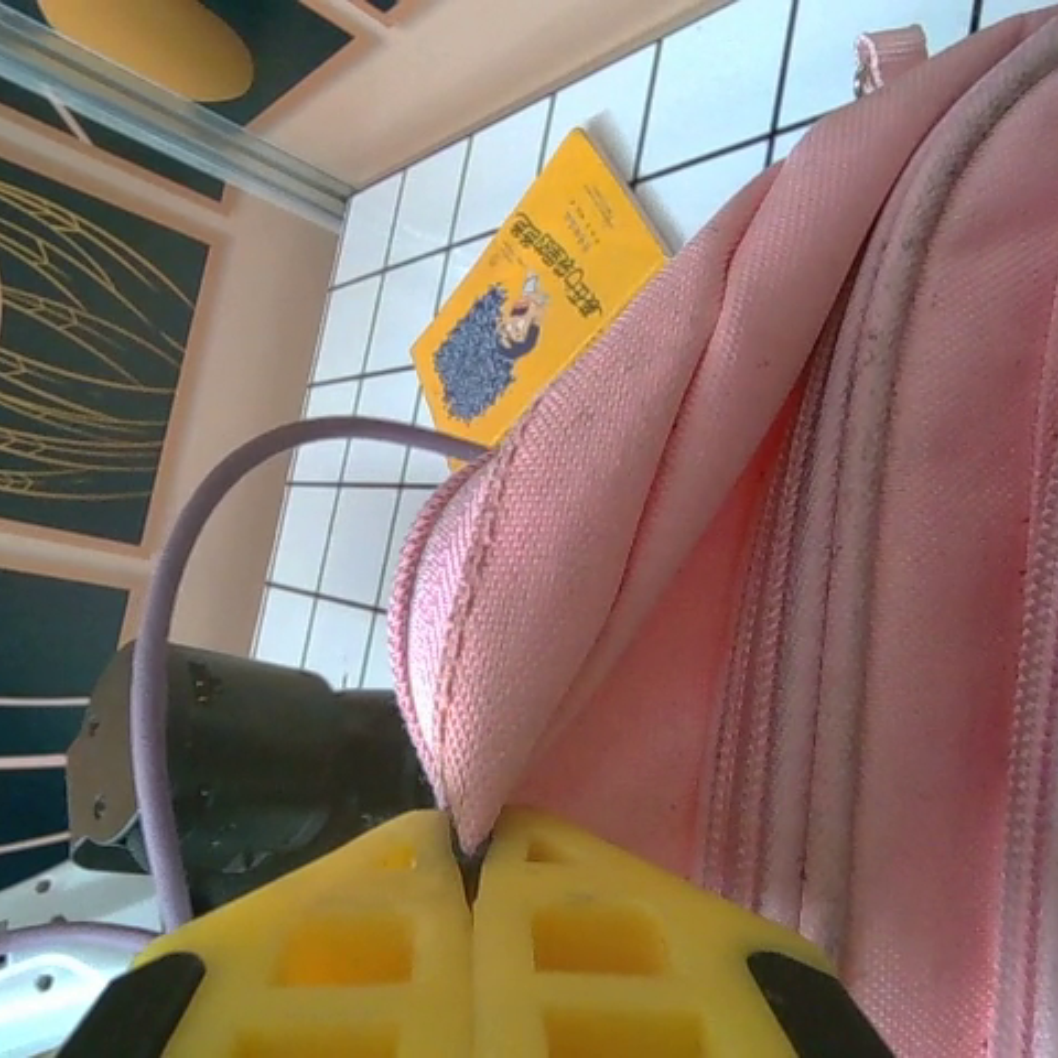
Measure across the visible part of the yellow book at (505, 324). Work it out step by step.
Physical span ≈ 20.7 cm
Edge pixels: (431, 409), (626, 187)
Apparent span = sqrt((626 - 431)^2 + (409 - 187)^2) = 295 px
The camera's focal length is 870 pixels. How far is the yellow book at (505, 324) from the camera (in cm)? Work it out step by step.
Distance from the camera = focal length * physical span / apparent span = 870 * 20.7 / 295 = 61.0 cm
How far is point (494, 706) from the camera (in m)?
0.086
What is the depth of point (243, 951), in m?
0.064
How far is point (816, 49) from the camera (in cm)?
45.8
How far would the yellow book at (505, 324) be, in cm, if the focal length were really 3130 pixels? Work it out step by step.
Distance from the camera = focal length * physical span / apparent span = 3130 * 20.7 / 295 = 219.6 cm
